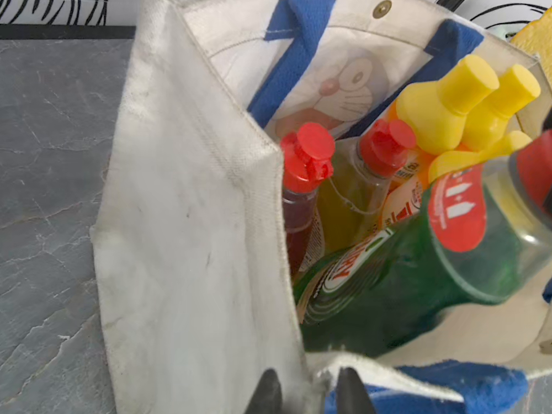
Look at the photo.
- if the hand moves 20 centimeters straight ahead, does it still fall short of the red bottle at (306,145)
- No
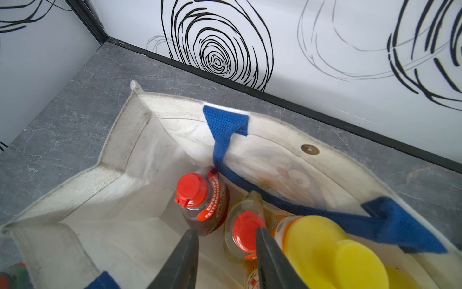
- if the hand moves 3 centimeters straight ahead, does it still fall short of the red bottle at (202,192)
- Yes
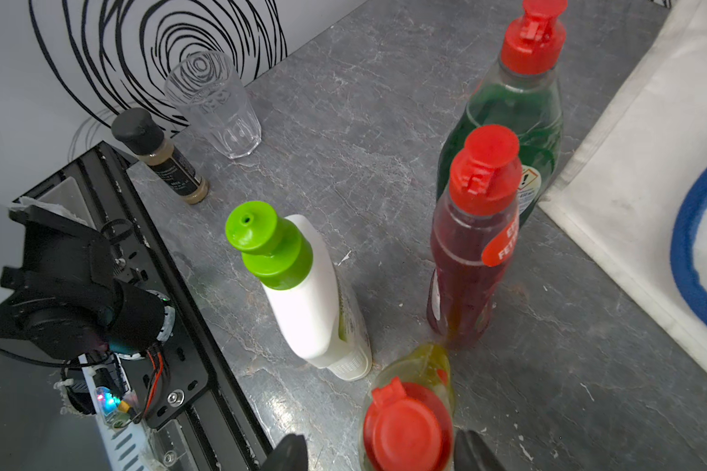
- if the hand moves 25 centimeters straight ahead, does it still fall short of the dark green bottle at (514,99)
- No
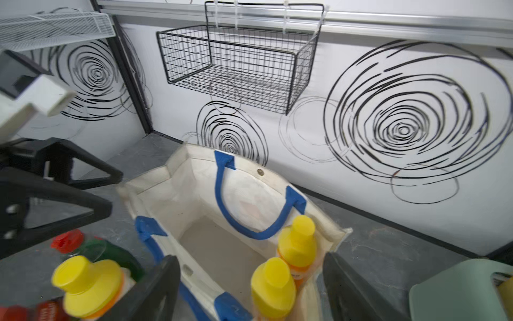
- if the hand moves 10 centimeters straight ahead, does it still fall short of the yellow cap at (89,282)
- No
